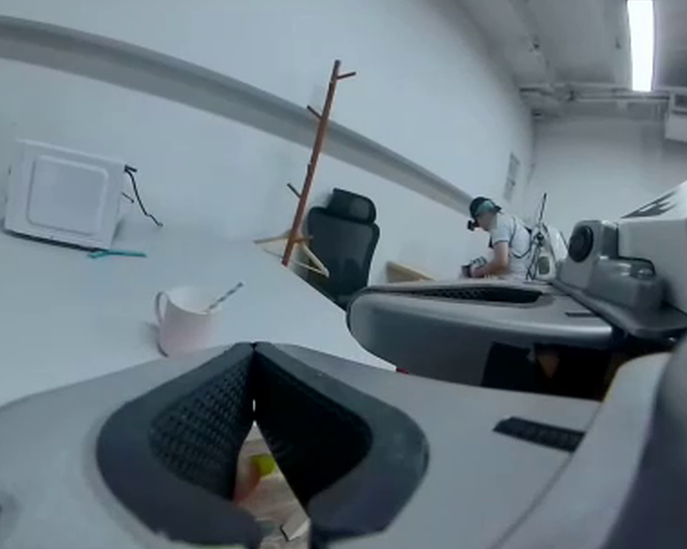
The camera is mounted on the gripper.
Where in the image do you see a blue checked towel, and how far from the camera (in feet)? blue checked towel not visible
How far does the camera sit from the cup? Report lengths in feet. approx. 1.1 feet
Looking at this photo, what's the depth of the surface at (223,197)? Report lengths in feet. approx. 4.0 feet
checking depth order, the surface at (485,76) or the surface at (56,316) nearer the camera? the surface at (56,316)
